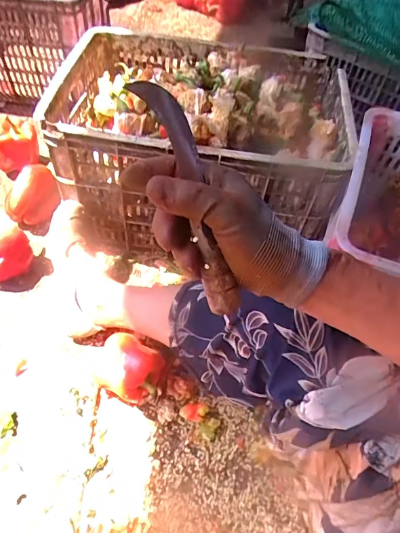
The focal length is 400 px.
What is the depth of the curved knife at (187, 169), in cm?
29.8
